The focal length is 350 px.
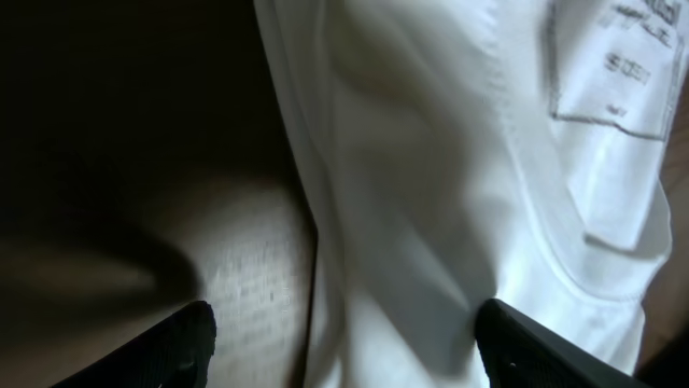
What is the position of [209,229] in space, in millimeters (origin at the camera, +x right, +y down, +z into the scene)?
(-39, 10, 99)

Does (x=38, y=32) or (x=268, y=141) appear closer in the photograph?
(x=38, y=32)

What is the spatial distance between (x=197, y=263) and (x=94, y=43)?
5.9 centimetres

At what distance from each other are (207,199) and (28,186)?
0.124 feet

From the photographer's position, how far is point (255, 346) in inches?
4.63

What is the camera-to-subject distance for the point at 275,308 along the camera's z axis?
11.6 cm

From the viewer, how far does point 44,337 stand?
87mm

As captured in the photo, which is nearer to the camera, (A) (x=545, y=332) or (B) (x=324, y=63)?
(A) (x=545, y=332)

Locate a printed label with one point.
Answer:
[608,74]

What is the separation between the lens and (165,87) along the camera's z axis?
0.084 metres

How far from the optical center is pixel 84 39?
0.074 m

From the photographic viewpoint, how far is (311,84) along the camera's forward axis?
99 mm

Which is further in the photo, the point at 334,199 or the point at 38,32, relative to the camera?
the point at 334,199

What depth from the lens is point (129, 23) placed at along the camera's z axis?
3.03 inches

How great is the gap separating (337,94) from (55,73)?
0.065m

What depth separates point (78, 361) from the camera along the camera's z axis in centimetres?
9.3

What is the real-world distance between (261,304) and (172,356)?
0.041 meters

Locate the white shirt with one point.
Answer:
[432,194]

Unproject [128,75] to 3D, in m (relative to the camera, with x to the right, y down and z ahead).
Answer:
(-0.050, -0.027, 0.080)
